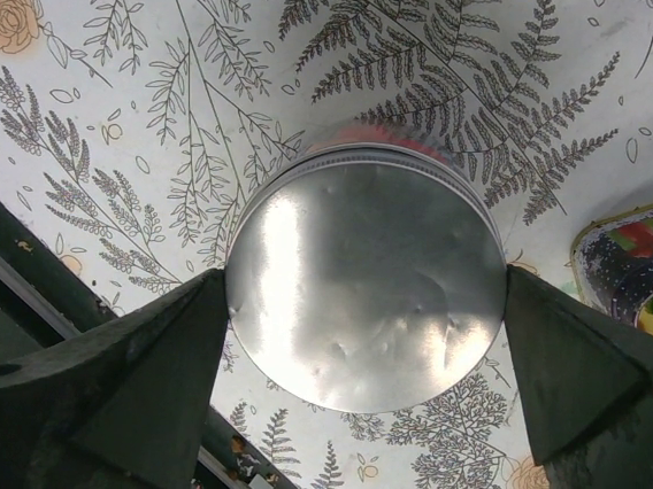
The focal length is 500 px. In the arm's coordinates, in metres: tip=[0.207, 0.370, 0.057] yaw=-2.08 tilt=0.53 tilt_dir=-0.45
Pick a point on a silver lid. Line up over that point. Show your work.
Silver lid: pixel (367, 226)
Going straight down, the gripper lands at: (364, 280)
Gap right in the image ≈ 0.002 m
Gap up in the image ≈ 0.022 m
Image right, in the arm's axes = (cos(yaw), sin(yaw)) = (cos(-2.08), sin(-2.08)) = (-0.487, -0.873)
Image up, in the arm's axes = (-sin(yaw), cos(yaw)) = (0.873, -0.487)
Move = gap right × image right + gap up × image up = 0.002 × (-0.487, -0.873) + 0.022 × (0.873, -0.487) = (0.018, -0.012) m
Target = tip + move = (0.207, 0.370) + (0.018, -0.012) = (0.225, 0.358) m
Distance to move = √(0.018² + (-0.012)²) = 0.022 m
Lined up before the move (within 0.02 m)? 0.022 ≥ 0.02, so no
